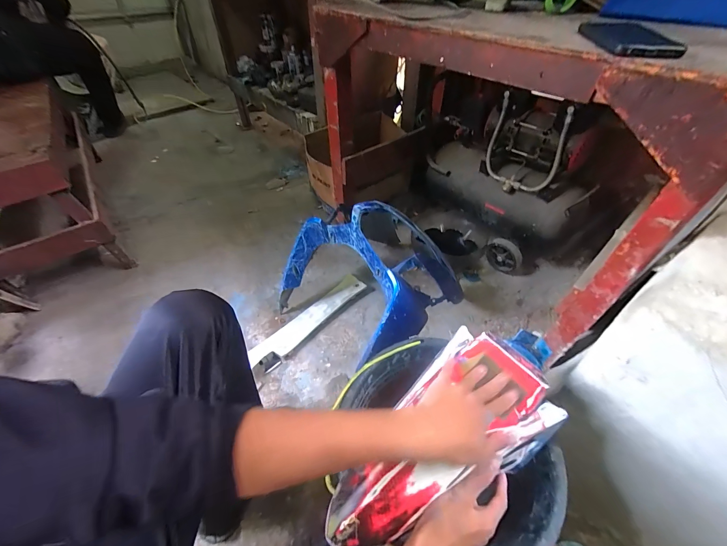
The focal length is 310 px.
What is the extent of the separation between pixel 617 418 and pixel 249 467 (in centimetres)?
52.4

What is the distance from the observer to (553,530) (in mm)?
383

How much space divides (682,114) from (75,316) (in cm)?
141.6

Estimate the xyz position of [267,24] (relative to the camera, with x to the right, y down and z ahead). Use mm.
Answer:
(-431, -1118, 1373)

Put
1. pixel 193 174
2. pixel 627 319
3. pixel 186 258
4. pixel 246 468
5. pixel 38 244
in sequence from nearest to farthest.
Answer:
1. pixel 246 468
2. pixel 627 319
3. pixel 38 244
4. pixel 186 258
5. pixel 193 174

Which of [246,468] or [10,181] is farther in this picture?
[10,181]

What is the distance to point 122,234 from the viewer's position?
119.6cm

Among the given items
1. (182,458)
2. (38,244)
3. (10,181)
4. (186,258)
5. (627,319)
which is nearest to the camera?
(182,458)

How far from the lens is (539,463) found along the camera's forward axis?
46.7 cm

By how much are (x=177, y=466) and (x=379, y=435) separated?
0.181m

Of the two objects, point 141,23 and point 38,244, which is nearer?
point 38,244

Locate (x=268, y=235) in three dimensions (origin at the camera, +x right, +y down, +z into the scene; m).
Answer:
(-0.373, -0.148, 1.199)

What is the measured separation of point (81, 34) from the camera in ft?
4.478

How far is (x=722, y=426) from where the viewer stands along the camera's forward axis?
0.356m

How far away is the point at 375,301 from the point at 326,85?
623 mm

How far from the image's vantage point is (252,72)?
151.1 centimetres

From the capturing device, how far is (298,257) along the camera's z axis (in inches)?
33.43

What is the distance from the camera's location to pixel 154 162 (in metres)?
1.559

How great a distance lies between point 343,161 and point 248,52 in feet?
4.052

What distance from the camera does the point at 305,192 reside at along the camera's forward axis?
4.575 feet

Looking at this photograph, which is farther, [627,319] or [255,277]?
[255,277]

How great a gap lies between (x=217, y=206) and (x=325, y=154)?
0.583 metres

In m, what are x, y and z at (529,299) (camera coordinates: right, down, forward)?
(0.506, 0.081, 0.930)
